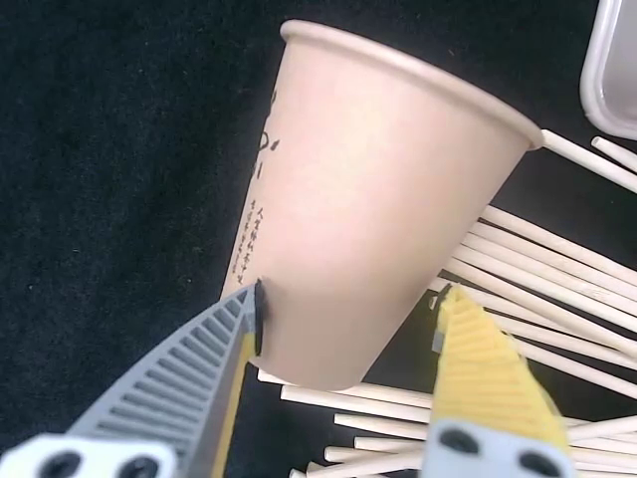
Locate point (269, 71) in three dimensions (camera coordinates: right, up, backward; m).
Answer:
(-0.014, 0.057, -0.160)

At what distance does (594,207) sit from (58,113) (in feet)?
0.66

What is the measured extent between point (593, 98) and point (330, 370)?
140mm

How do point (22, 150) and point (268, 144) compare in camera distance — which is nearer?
point (268, 144)

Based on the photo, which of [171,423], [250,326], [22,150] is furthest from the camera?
[22,150]

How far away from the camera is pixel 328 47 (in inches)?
3.87

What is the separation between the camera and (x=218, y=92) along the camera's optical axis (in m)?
0.16

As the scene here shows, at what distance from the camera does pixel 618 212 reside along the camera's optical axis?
0.574 ft

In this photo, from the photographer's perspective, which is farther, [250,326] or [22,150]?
[22,150]

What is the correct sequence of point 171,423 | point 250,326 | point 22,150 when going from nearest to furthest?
point 171,423, point 250,326, point 22,150

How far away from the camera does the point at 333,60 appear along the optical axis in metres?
0.10

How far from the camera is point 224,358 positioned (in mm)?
96

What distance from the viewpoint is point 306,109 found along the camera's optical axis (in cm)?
10.9

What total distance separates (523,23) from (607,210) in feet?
0.25

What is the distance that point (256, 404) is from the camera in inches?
6.95

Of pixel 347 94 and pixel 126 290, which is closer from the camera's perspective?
pixel 347 94

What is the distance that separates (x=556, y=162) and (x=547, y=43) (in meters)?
0.04

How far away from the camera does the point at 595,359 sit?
184 millimetres

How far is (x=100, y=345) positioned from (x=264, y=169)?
100 mm

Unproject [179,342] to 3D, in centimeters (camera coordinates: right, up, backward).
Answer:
(-2.8, -2.4, -10.0)

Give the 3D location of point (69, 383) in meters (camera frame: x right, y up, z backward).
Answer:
(-0.089, -0.056, -0.170)

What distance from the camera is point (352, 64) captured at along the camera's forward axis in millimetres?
97

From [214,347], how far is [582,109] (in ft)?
0.53
